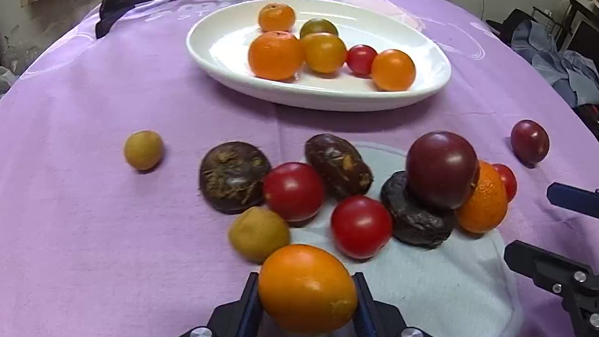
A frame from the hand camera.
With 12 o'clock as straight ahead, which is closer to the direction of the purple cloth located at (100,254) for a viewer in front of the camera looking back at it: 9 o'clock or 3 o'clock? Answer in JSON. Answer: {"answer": "3 o'clock"}
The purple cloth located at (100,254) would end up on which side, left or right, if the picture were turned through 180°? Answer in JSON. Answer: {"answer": "right"}
